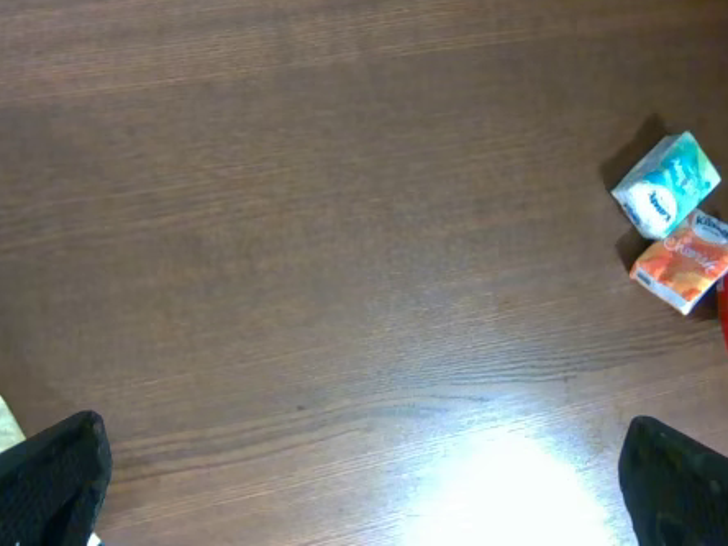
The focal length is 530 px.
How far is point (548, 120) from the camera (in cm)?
43.2
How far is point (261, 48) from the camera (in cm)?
39.1
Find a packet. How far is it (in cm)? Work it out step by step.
Location: (686, 261)
Endpoints: (655, 293), (724, 225)
Size in pixels = √((724 - 655)² + (293 - 225)²) = 97 px
Real size ≈ 7.6 cm
Distance = focal length × real size / size in pixels = 530 × 7.6 / 97 = 41.5 cm
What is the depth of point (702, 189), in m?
0.425
